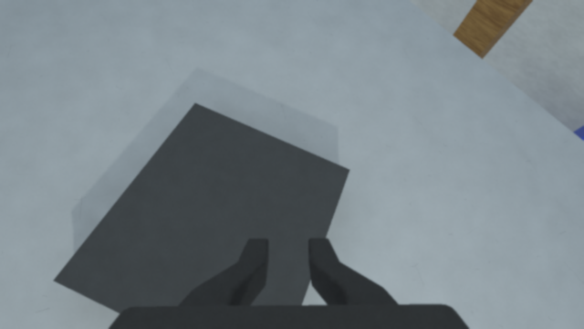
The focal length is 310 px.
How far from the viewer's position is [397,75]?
52.5 centimetres

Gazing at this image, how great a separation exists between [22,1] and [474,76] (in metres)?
0.755

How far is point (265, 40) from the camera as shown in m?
0.517

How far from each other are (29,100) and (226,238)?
326 millimetres

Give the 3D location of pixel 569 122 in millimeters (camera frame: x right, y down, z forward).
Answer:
(1698, -259, 1885)

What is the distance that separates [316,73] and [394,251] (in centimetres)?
29.4

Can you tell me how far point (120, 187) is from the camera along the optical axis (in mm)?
355

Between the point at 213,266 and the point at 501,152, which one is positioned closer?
the point at 213,266

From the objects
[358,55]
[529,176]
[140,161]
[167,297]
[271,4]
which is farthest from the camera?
[271,4]

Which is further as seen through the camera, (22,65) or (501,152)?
(501,152)

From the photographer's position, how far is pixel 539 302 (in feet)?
1.193

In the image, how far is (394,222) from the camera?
0.386 meters

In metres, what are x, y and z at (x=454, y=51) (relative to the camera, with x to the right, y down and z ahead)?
(0.308, -0.213, 0.583)

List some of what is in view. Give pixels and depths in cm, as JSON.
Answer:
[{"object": "box", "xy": [208, 217], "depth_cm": 31.0}]

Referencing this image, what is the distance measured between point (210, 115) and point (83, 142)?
15.9 centimetres

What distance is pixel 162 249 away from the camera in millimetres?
288

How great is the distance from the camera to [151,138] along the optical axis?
1.289 feet

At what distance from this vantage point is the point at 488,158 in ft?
1.518
